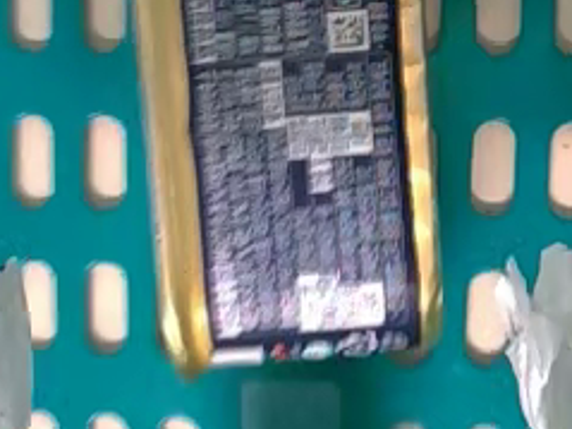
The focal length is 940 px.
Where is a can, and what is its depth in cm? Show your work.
Location: (305, 106)
Endpoints: (146, 116), (423, 96)
Span in the image = sqrt((423 - 146)^2 + (116 - 96)^2) = 278 px
True span: about 5.2 cm
Depth = focal length * true span / span in the image = 940 * 5.2 / 278 = 17.6 cm
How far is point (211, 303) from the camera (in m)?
0.18
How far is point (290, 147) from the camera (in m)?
0.17
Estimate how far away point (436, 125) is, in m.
0.21
